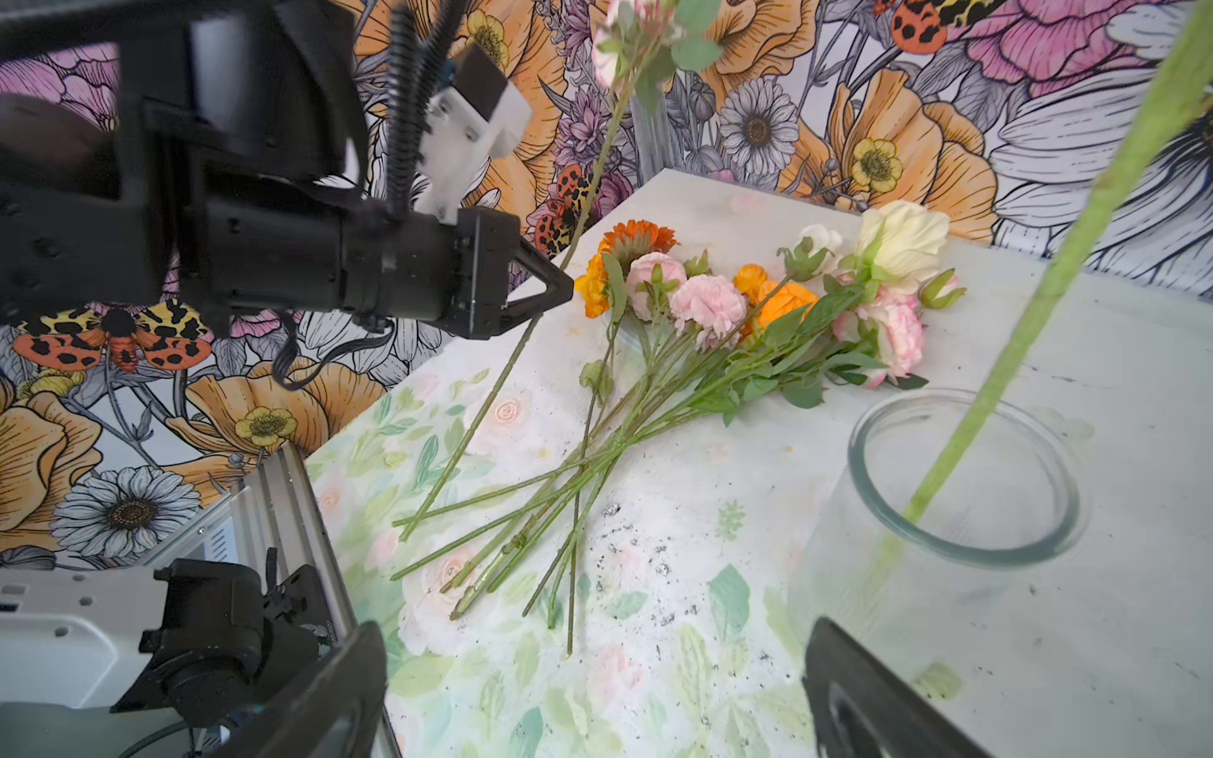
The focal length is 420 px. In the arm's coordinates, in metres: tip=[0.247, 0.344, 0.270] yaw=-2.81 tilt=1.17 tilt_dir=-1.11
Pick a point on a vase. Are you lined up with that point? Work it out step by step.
Vase: pixel (984, 558)
Going straight down, the gripper lands at: (702, 725)
Offset right in the image ≈ 0.112 m
Offset up in the image ≈ 0.027 m
Image right, in the arm's axes = (cos(yaw), sin(yaw)) = (cos(-2.81), sin(-2.81)) = (-0.946, -0.326)
Image up, in the arm's axes = (-sin(yaw), cos(yaw)) = (0.326, -0.946)
Move = offset right * image right + offset up * image up = 0.112 * (-0.946, -0.326) + 0.027 * (0.326, -0.946) = (-0.097, -0.062) m
Target = tip + move = (0.247, 0.344) + (-0.097, -0.062) = (0.150, 0.282) m
Distance to move = sqrt((-0.097)^2 + (-0.062)^2) = 0.115 m
Lined up (within 0.02 m)? 0.115 >= 0.02, so no
